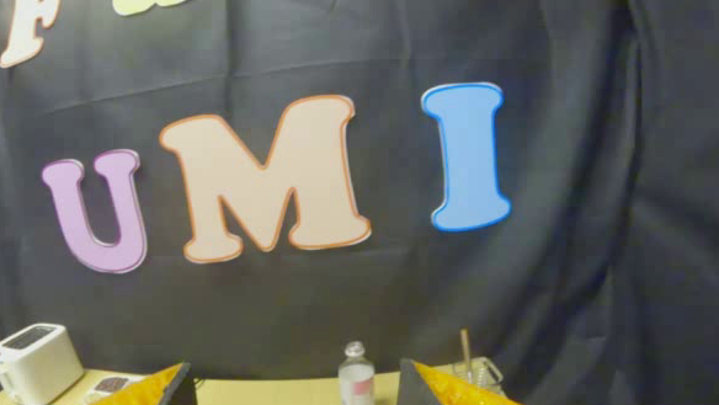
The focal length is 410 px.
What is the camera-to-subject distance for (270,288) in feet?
2.463

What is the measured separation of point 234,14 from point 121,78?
27.8 cm

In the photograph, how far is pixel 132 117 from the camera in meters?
0.680

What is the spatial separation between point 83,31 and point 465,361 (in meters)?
1.117

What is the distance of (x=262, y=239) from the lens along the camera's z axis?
733 millimetres

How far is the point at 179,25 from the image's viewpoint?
66.7cm

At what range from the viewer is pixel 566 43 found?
27.62 inches

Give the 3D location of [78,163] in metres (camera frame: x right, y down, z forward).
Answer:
(-0.594, -0.100, 0.685)

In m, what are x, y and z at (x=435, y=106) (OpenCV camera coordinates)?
(0.146, -0.202, 0.714)

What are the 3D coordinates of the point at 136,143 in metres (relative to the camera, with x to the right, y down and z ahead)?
(-0.440, -0.137, 0.688)

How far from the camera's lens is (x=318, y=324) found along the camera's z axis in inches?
30.34

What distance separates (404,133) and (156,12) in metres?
0.585

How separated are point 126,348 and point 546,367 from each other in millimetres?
1023

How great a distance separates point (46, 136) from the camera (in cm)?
67.5

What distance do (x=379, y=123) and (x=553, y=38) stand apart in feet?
1.476

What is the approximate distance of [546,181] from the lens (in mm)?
738

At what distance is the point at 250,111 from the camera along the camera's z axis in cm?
70.3

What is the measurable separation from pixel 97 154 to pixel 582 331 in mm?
1209
